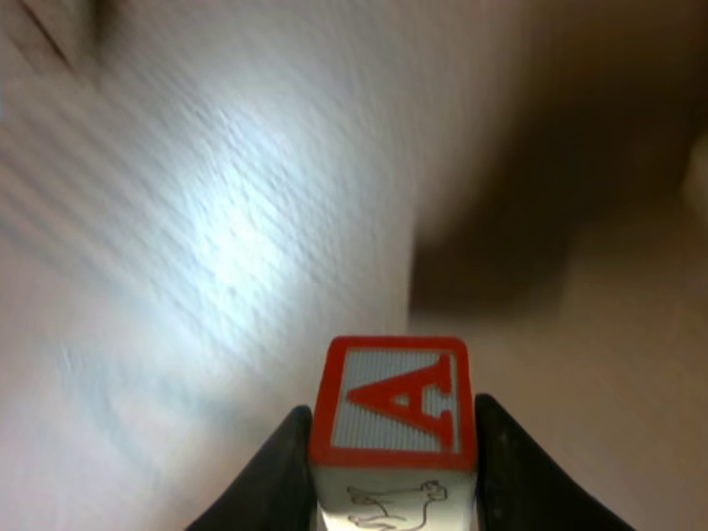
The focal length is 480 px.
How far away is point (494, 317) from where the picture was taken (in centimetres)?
13.2

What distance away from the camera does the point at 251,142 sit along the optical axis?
12.1cm

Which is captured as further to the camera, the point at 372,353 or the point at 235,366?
the point at 235,366

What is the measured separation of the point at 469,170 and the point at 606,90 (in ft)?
0.11

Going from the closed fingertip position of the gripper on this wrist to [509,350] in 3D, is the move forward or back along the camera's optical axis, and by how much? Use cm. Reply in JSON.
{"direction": "forward", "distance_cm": 4.1}

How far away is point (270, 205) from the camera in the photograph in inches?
5.06

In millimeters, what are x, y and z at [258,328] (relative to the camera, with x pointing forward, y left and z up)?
(147, 29, -19)

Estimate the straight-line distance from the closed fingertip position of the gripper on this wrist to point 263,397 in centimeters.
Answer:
7.4

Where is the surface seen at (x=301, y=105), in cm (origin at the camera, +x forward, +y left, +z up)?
(11.5, 1.2, 3.8)

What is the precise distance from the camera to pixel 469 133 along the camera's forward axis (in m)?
0.11

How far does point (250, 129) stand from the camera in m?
0.12

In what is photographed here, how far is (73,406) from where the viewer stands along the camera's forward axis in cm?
17.6

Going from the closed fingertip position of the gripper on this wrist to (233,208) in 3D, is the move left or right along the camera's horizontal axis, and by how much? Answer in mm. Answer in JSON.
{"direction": "left", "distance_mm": 37}

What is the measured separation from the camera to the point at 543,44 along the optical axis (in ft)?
0.33

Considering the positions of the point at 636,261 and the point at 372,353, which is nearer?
the point at 372,353

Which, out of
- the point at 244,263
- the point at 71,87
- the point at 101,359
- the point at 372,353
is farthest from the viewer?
the point at 101,359

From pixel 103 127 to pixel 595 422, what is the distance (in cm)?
16.3

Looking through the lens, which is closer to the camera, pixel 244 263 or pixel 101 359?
pixel 244 263

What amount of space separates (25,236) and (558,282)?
0.504 ft

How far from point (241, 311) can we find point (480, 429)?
0.09 metres

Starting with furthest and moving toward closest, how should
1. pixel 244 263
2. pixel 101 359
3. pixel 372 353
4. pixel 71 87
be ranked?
pixel 101 359, pixel 244 263, pixel 71 87, pixel 372 353

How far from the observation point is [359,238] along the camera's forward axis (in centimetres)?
12.8

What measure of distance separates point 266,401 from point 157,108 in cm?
9.5

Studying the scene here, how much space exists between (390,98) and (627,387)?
106mm

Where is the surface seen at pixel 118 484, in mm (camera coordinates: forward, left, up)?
(193, 92, -86)

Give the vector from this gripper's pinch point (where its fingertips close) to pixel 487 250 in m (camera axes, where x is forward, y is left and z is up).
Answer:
(0.029, -0.030, 0.038)

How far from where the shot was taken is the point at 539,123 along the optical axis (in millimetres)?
108
